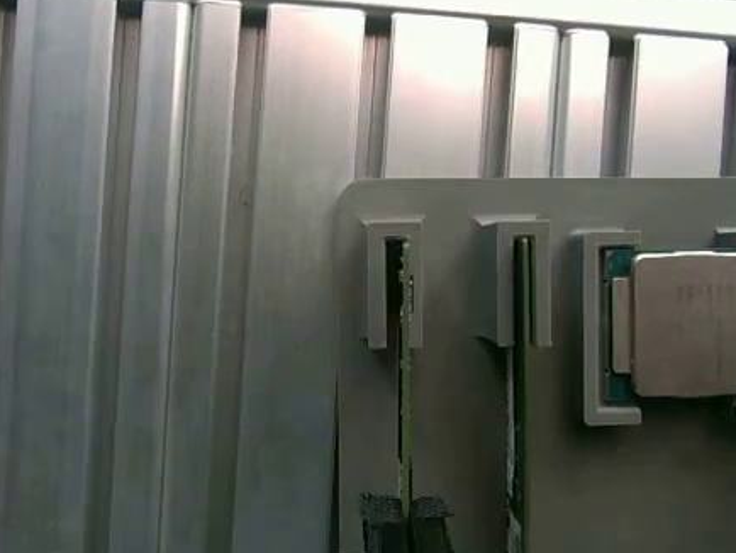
[request] Could you estimate how far the grey holder located at (473, 446) is from the camera? (in cm) Number only.
[reply] 20.7
[request] Could you estimate how far the spot at (97, 392) is from the camera? (in cm) Number only.
[reply] 21.4
[request] Could you estimate how far the silver processor located at (694, 326) is from the camera? (in cm) Number only.
[reply] 19.5
[request] Could you estimate how far the spot at (334, 148) is from the camera? (in cm) Number only.
[reply] 21.3
[request] Could you estimate how far the spot at (207, 370) is from the camera? (in cm) Number only.
[reply] 21.5
